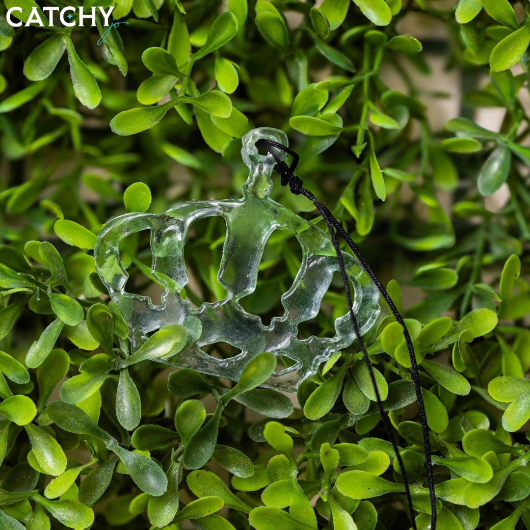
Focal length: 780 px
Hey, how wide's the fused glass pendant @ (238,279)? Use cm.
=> 7.2 cm.
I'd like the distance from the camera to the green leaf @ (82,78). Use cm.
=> 19.4 cm.
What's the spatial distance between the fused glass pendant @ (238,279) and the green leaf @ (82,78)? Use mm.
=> 64 mm.
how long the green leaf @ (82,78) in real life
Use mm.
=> 20 mm.
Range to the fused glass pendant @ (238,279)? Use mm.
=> 194 mm.
